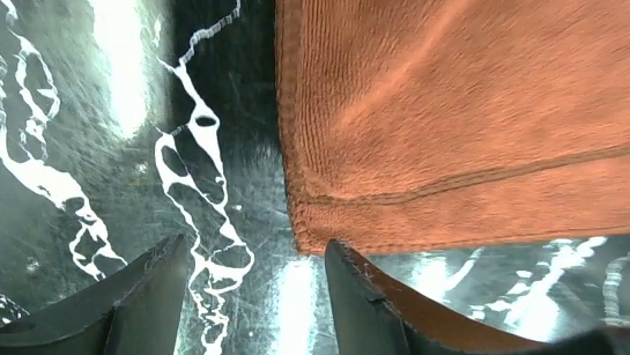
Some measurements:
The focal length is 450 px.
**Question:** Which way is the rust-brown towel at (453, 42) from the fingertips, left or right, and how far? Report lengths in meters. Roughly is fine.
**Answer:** 0.06 meters right to line up with the rust-brown towel at (453, 42).

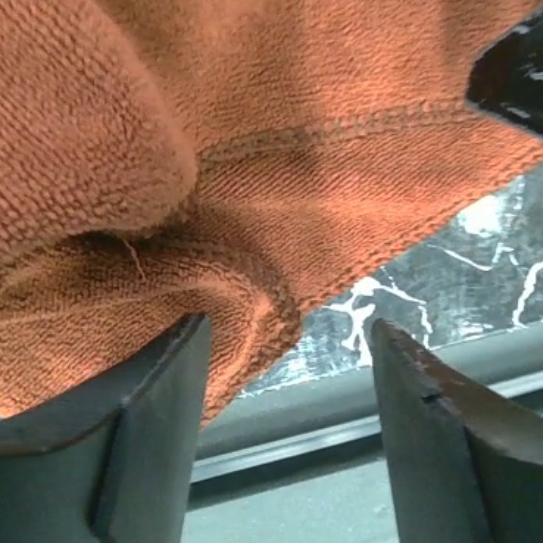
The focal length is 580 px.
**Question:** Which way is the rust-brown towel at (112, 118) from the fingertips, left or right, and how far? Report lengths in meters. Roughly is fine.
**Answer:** 0.03 meters left to line up with the rust-brown towel at (112, 118).

